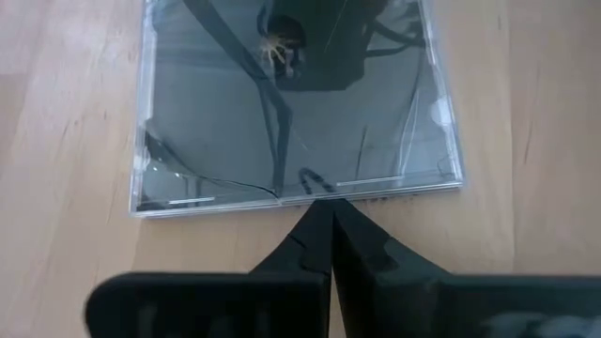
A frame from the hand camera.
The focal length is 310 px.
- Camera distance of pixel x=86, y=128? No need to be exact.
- 14 cm
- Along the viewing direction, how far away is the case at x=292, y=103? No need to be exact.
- 11 cm
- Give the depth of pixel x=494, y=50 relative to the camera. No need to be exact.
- 10 cm
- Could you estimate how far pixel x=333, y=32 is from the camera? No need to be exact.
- 12 cm
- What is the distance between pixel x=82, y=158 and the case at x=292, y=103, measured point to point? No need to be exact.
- 10 cm
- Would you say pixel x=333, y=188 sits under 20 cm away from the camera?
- Yep
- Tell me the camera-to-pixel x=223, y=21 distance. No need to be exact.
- 13 cm
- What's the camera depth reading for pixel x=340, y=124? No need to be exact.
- 11 cm
